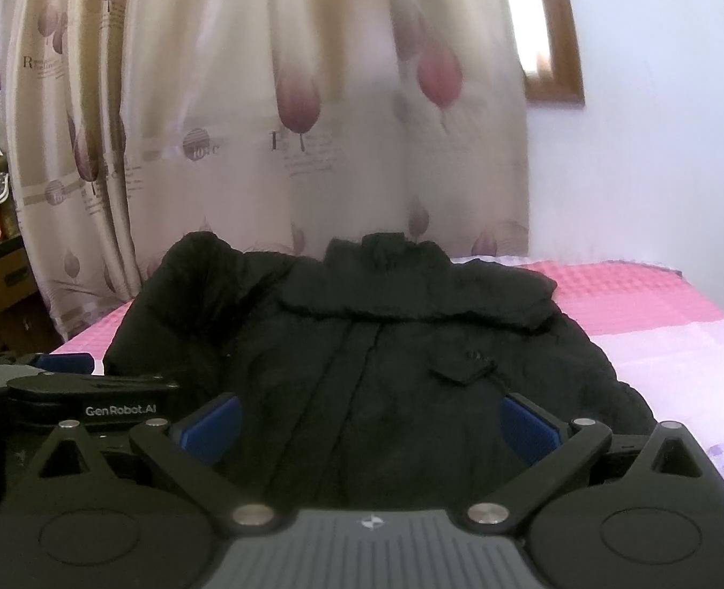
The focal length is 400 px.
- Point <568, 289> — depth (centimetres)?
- 59.8 centimetres
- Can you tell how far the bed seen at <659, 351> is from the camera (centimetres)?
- 39.2 centimetres
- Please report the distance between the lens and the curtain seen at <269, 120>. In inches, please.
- 30.0 inches
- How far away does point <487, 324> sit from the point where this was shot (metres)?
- 0.479 metres
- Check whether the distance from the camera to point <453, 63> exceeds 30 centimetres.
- yep
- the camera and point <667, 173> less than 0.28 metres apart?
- nope
